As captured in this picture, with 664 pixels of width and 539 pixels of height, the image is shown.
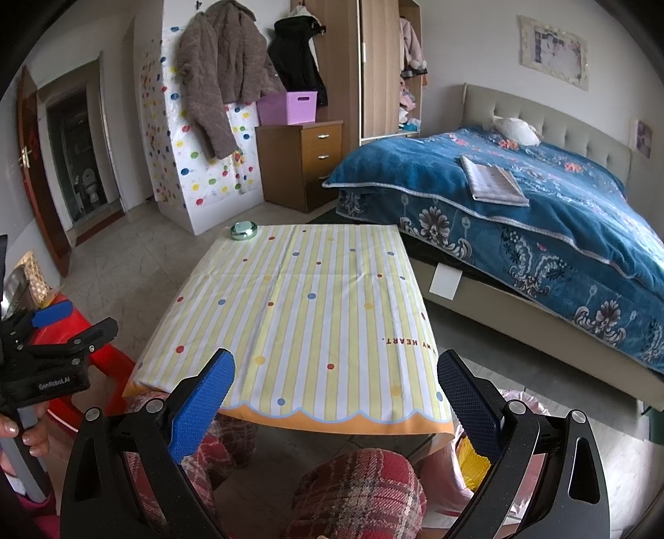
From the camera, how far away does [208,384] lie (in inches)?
3.34

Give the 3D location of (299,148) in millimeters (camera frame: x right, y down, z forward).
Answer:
(-213, -779, 1341)

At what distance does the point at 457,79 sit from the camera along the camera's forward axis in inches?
64.21

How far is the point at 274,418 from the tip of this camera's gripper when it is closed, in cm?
19.6

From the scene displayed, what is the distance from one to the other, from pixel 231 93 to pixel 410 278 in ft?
4.68

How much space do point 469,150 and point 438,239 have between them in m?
0.58

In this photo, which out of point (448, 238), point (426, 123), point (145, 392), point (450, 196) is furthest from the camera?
point (426, 123)

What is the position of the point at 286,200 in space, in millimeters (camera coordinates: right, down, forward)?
(-329, -553, 1644)

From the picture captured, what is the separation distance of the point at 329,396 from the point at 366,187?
1.739 feet

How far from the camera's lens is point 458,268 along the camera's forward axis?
0.67 metres

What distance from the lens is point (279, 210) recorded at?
65.62 inches

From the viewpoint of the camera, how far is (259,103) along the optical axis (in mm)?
1326

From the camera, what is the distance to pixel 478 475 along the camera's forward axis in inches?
14.16

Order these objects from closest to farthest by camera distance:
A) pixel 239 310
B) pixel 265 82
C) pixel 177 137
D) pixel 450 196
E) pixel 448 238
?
pixel 239 310, pixel 450 196, pixel 448 238, pixel 177 137, pixel 265 82

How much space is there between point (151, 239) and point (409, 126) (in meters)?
2.43

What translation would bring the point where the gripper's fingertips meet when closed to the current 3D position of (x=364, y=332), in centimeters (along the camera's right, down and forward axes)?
(4.1, 3.6, 23.1)

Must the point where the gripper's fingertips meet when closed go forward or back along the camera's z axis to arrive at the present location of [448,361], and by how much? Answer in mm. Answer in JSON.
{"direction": "back", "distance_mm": 32}

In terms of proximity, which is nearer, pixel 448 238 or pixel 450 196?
pixel 450 196

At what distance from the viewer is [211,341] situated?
346 millimetres

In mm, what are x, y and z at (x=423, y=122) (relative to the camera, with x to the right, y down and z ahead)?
(874, -1583, 2082)

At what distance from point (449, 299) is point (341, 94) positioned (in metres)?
1.43

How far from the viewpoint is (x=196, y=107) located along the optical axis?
95.7 centimetres

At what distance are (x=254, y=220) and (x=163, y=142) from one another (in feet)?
2.68

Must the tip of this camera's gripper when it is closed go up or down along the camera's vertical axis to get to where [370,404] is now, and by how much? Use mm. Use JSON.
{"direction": "down", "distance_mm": 107}

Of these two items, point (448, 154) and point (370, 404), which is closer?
point (370, 404)

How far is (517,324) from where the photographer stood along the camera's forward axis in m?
0.63

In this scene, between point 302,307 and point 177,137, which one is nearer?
point 302,307
